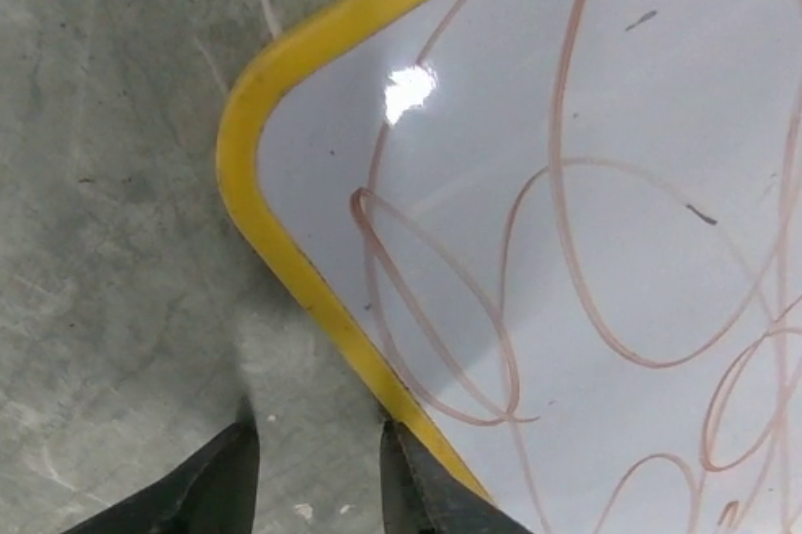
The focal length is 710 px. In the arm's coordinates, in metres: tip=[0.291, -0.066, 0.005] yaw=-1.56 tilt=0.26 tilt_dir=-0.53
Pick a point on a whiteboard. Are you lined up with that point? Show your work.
Whiteboard: at (649, 182)
Where the gripper would land: (312, 423)
Error right in the image: about 0.060 m
Error up in the image: about 0.054 m
Image right, in the arm's axes = (cos(yaw), sin(yaw)) = (cos(-1.56), sin(-1.56)) = (0.011, -1.000)
Image up, in the arm's axes = (-sin(yaw), cos(yaw)) = (1.000, 0.011)
Move = error right * image right + error up * image up = 0.060 * (0.011, -1.000) + 0.054 * (1.000, 0.011) = (0.055, -0.059) m
Goal = tip + move = (0.291, -0.066) + (0.055, -0.059) = (0.346, -0.125) m
Distance to move = sqrt(0.055^2 + (-0.059)^2) = 0.081 m
Lined up (within 0.02 m)? 0.081 >= 0.02, so no
